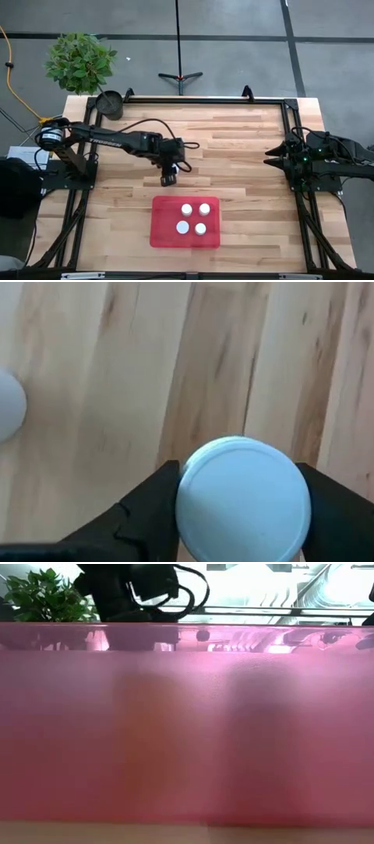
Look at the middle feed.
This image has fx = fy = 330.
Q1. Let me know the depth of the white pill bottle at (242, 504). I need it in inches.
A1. Roughly 3.3 inches.

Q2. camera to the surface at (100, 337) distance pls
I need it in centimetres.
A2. Somewhere near 18.3 centimetres.

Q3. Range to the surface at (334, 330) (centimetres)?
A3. 18.4 centimetres.

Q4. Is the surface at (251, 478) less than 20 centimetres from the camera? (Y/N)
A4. Y

